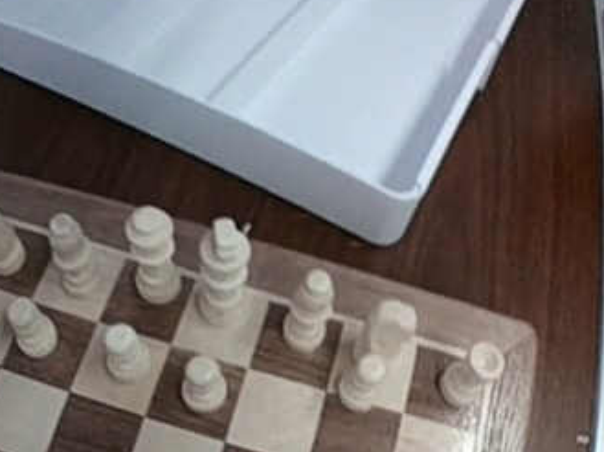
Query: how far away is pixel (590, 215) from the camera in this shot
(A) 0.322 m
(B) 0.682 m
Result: (A) 0.322 m
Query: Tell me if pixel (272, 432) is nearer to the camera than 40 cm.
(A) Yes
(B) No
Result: (A) Yes
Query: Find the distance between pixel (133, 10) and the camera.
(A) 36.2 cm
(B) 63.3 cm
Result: (A) 36.2 cm
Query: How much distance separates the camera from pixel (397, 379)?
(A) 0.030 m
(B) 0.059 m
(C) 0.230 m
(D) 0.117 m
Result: (C) 0.230 m
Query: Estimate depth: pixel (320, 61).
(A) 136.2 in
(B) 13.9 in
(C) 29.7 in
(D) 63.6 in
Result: (B) 13.9 in
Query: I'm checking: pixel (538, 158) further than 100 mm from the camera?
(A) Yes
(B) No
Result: (A) Yes
